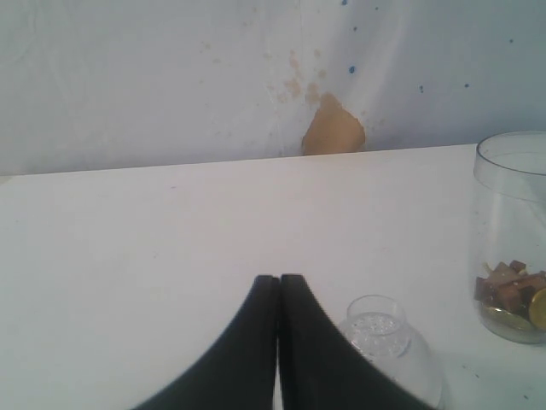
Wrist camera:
[request] i need the depth for point (430, 34)
A rough figure will do.
[reply] 60 centimetres
[request] i need the depth for point (161, 213)
A rough figure will do.
[reply] 58 centimetres
[request] i need the depth for point (23, 347)
A rough figure will do.
[reply] 38 centimetres
